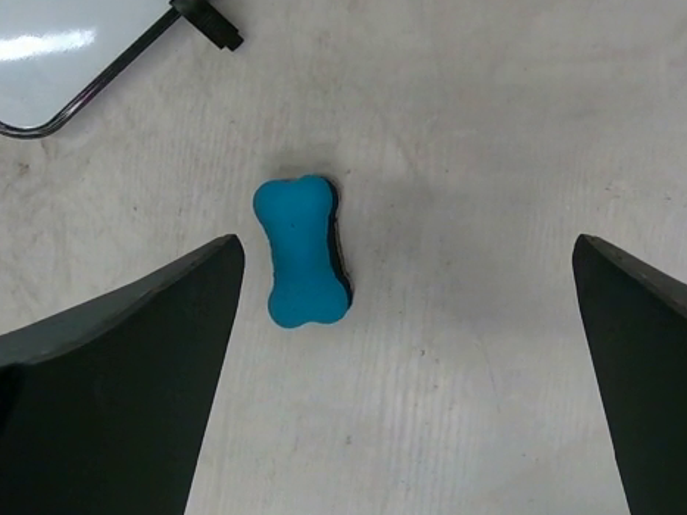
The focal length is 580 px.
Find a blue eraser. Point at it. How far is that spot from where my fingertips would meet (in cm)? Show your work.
Where the fingertips would meet: at (405, 253), depth: about 14.9 cm
Blue eraser: at (296, 211), depth: about 27.5 cm
Ahead = object depth - fingertip depth = 27.5 - 14.9 = 12.6 cm
Right of the fingertips: about -5.3 cm
Down from the fingertips: about -0.5 cm
Straight-line distance = sqrt(ahead^2 + right^2 + down^2) = sqrt(12.6^2 + (-5.3)^2 + (-0.5)^2) = 13.7 cm
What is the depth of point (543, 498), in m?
0.285
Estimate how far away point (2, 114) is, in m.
0.279
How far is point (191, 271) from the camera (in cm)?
11.7
